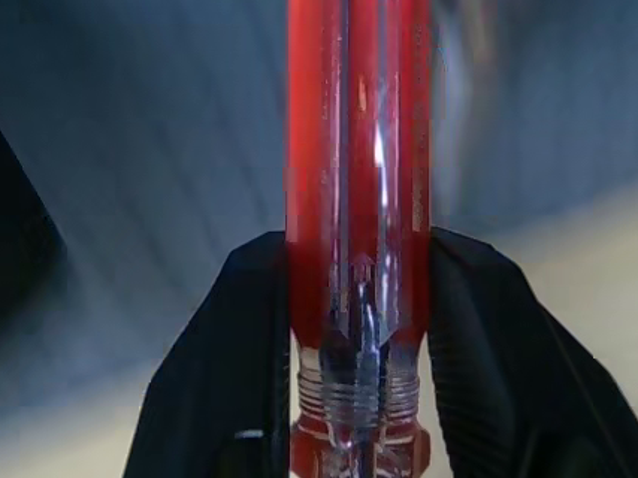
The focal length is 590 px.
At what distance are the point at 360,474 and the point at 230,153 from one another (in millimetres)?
163

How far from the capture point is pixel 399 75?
0.281 feet

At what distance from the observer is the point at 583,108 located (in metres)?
0.26

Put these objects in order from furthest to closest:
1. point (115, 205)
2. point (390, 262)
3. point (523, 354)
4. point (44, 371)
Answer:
point (44, 371)
point (115, 205)
point (390, 262)
point (523, 354)

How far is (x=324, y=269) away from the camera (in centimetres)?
8.8

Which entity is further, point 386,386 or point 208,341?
point 386,386

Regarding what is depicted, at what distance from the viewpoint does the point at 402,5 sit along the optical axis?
0.279 feet

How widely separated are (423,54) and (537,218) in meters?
0.23

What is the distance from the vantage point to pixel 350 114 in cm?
8.5

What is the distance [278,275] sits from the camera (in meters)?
0.08

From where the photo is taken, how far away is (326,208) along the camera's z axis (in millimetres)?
87

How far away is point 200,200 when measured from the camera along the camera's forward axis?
0.25 meters

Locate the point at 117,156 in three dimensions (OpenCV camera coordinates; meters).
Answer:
(-0.079, -0.032, 0.228)

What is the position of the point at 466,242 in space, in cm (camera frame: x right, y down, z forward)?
(2.3, 0.0, 9.2)

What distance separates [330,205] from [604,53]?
0.664 feet

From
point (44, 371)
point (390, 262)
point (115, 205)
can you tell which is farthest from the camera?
point (44, 371)

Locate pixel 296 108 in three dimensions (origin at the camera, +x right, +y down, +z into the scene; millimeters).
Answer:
(-3, -20, 91)

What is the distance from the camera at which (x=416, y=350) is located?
9.3 cm

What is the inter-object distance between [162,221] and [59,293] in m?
0.07

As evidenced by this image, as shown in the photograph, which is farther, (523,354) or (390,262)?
(390,262)

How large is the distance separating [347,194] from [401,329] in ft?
0.07

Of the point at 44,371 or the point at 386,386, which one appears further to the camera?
the point at 44,371

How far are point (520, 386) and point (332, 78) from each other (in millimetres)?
49
